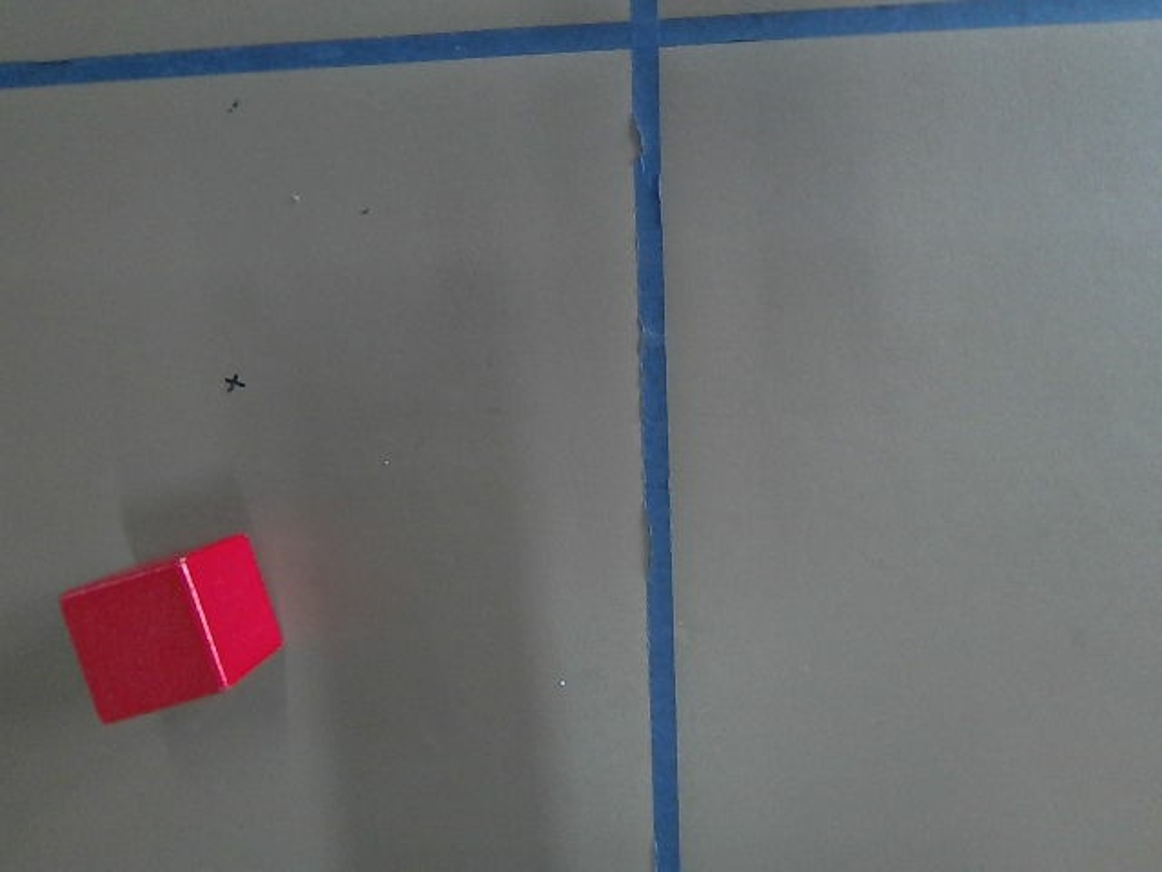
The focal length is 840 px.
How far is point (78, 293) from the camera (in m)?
0.333
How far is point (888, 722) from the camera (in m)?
0.329
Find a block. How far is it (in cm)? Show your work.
Location: (171, 631)
Edges: (152, 563), (196, 696)
Span in the image = √((196 - 152)² + (696 - 563)²) = 140 px
Real span ≈ 4.8 cm
Distance = focal length × real span / span in the image = 840 × 4.8 / 140 = 28.8 cm
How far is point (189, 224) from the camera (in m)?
0.328
